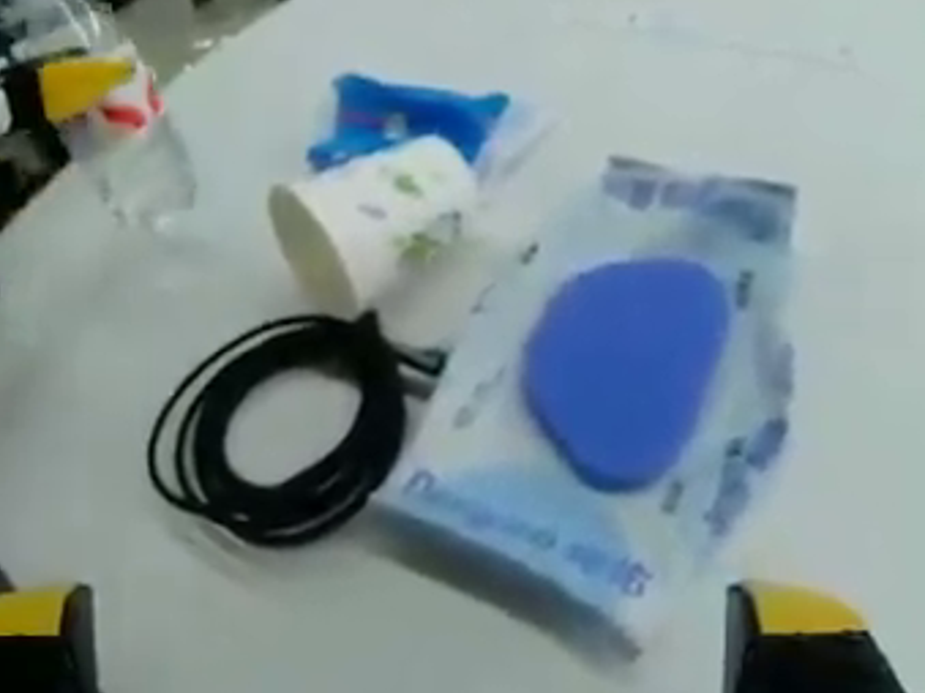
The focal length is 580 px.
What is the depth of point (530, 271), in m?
0.25
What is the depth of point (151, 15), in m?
3.94
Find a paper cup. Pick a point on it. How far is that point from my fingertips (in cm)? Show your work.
Where the fingertips would meet: at (452, 577), depth ≈ 12.8 cm
Paper cup: at (358, 227), depth ≈ 23.4 cm
Forward = object depth − fingertip depth = 23.4 − 12.8 = 10.6 cm
Right of the fingertips ≈ -3.0 cm
Down from the fingertips ≈ -10.2 cm
Distance = √(forward² + right² + down²) = √(10.6² + (-3.0)² + (-10.2)²) = 15.0 cm
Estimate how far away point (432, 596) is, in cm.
18.4
